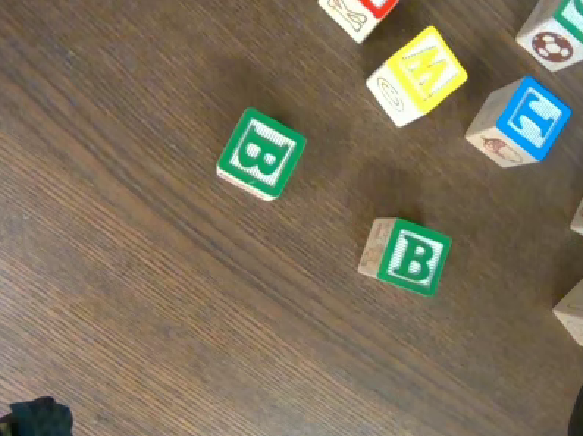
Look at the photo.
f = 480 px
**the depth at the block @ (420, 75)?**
approx. 0.216 metres

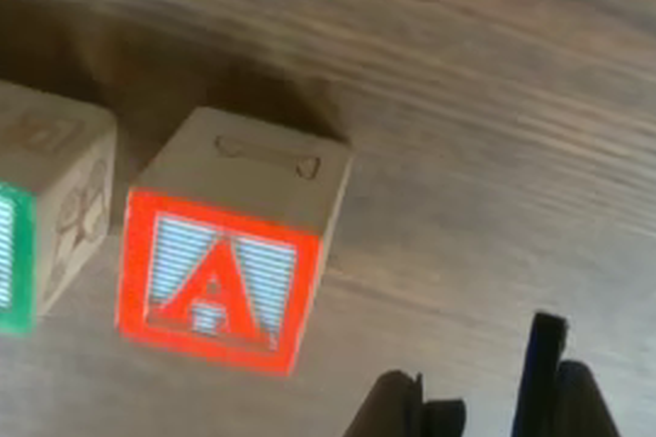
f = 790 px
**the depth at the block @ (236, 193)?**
approx. 0.123 metres

